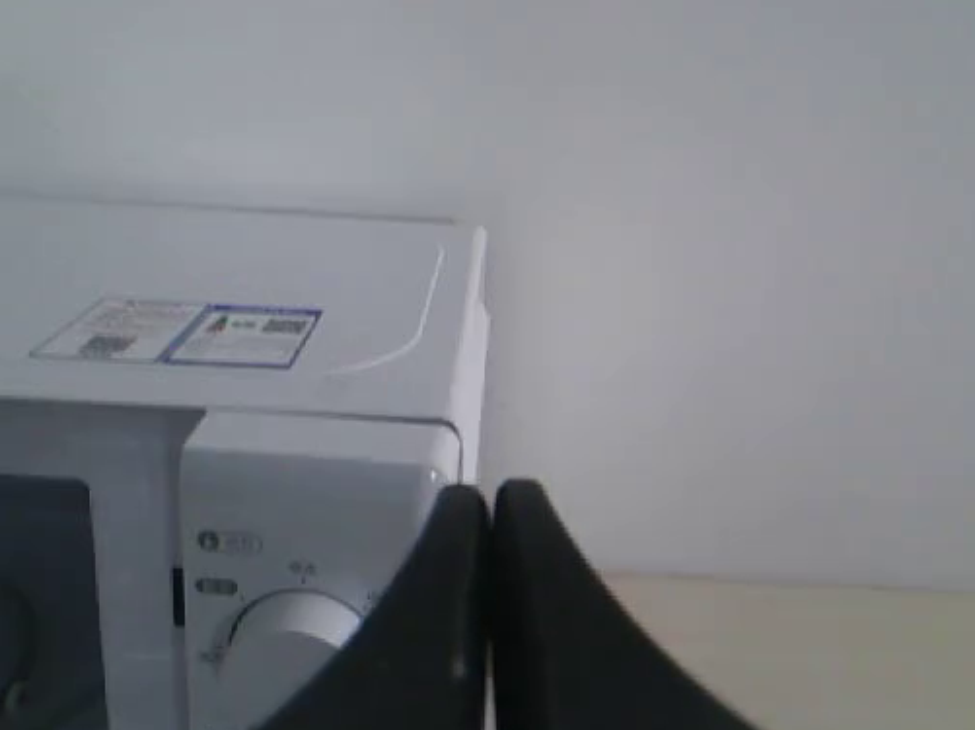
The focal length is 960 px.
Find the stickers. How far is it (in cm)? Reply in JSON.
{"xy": [195, 337], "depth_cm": 36.1}
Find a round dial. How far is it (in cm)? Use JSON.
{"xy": [294, 625], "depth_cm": 28.1}
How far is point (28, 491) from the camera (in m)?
0.32
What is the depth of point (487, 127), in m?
0.56
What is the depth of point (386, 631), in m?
0.08
